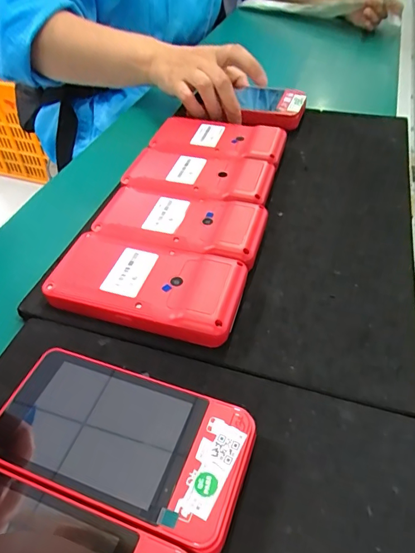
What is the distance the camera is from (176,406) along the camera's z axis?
0.203m

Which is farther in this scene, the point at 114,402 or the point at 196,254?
the point at 196,254

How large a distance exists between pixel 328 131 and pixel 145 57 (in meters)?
0.218

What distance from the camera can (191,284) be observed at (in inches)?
10.15

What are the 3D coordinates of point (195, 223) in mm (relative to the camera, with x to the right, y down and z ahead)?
(-9, -39, 300)

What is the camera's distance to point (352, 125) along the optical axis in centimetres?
41.4

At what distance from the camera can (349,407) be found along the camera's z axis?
21.9cm

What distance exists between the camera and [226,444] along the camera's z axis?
0.185 metres

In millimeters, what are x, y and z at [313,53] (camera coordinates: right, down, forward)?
(168, -354, 657)

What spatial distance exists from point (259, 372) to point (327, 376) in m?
0.038

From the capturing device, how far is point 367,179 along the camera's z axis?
36.2 centimetres

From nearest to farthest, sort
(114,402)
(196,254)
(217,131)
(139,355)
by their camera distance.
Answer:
1. (114,402)
2. (139,355)
3. (196,254)
4. (217,131)

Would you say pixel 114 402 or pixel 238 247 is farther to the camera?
pixel 238 247

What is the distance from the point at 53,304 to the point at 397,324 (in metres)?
0.215

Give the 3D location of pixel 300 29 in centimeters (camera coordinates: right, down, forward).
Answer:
(14.8, -39.3, 66.1)

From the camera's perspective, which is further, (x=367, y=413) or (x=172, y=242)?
(x=172, y=242)

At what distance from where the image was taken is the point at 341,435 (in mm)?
209

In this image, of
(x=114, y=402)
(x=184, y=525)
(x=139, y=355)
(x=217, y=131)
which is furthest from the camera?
(x=217, y=131)

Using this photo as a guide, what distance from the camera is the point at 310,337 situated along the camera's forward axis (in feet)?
0.822

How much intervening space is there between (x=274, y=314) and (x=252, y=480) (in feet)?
0.331

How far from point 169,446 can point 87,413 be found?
0.160 ft

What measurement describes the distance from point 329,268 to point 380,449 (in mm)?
128

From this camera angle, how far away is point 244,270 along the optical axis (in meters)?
0.269
